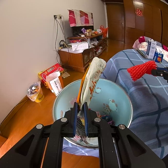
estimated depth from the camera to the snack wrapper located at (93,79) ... 15.9 cm
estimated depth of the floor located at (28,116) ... 78.2 cm
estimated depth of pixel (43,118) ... 78.1 cm
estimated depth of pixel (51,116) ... 80.4 cm
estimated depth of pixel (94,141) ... 17.7 cm
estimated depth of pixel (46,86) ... 110.0 cm
